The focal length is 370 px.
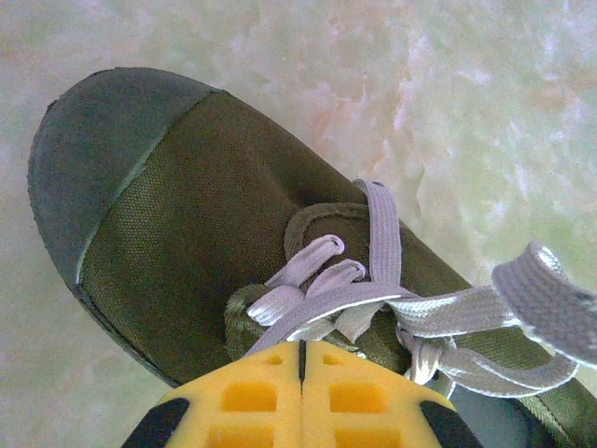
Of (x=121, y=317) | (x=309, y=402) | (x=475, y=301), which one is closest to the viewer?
(x=309, y=402)

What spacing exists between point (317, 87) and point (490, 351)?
15.0 centimetres

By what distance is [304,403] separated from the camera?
6.2 centimetres

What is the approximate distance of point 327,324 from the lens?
10.1cm

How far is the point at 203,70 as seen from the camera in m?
0.181

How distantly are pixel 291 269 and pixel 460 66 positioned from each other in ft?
0.648

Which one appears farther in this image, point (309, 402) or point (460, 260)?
point (460, 260)

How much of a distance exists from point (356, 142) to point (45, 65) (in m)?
0.150

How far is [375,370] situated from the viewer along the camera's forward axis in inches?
2.90

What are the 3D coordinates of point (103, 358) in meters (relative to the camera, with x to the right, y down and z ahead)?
(-0.076, 0.052, 0.141)

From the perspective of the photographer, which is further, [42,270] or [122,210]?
[42,270]

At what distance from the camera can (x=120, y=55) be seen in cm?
17.0

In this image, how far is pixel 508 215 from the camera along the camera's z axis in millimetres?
217

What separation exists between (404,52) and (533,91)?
101mm

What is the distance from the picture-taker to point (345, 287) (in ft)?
0.339

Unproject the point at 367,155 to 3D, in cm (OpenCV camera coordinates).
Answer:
(3.7, -3.7, 19.7)

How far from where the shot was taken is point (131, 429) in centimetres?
13.9
